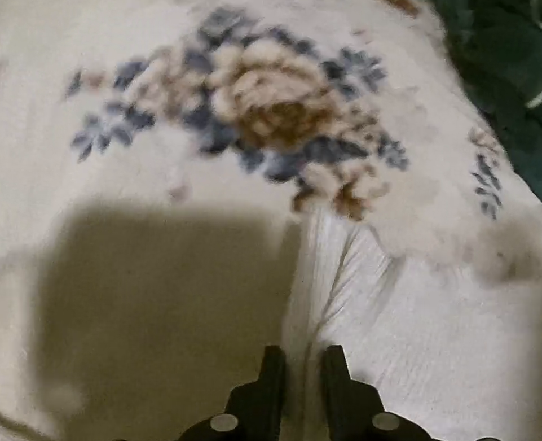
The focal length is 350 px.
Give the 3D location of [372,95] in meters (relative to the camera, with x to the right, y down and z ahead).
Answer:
(0.088, -0.115, 0.286)

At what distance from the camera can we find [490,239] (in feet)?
0.941

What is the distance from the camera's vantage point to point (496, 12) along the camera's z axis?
15.11 inches

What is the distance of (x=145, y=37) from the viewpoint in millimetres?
207

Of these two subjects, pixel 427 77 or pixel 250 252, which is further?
pixel 427 77

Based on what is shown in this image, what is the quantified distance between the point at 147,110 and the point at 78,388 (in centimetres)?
14.9

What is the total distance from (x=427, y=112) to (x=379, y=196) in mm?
153

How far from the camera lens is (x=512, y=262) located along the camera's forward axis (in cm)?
29.1

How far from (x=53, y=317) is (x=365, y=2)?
1.528 feet

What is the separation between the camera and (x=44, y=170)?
14.4 centimetres

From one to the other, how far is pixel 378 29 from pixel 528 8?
30.9 centimetres

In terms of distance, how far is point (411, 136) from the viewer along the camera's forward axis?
0.945 feet

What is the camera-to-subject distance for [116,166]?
16.2 centimetres

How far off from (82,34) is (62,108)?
2.81 inches

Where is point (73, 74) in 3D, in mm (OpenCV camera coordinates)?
(-121, -92, 172)

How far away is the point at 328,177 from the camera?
223mm

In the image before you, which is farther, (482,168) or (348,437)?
(482,168)

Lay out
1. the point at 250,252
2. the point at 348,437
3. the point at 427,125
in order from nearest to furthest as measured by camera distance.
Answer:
the point at 348,437 → the point at 250,252 → the point at 427,125

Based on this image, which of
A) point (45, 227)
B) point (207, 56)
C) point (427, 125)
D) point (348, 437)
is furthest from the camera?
point (427, 125)

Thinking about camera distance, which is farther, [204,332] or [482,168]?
[482,168]

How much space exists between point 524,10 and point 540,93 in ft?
0.587

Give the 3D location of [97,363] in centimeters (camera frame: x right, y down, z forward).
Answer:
(-7.5, 5.8, 12.4)

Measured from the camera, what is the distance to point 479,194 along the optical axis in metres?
0.307
